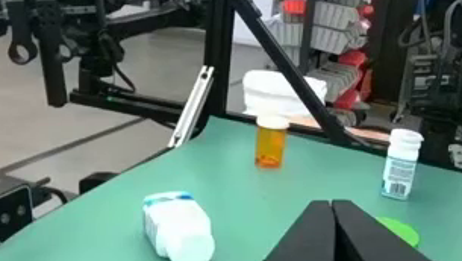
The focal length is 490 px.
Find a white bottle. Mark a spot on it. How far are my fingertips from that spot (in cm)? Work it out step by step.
Where the fingertips would meet: at (328, 218), depth ≈ 10.9 cm
White bottle: at (405, 138), depth ≈ 61.5 cm
Forward = object depth - fingertip depth = 61.5 - 10.9 = 50.6 cm
Right of the fingertips ≈ 14.5 cm
Down from the fingertips ≈ -1.4 cm
Straight-line distance = √(forward² + right² + down²) = √(50.6² + 14.5² + (-1.4)²) = 52.7 cm
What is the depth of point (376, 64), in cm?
408.8
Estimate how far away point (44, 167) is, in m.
2.686
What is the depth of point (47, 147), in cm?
293.9
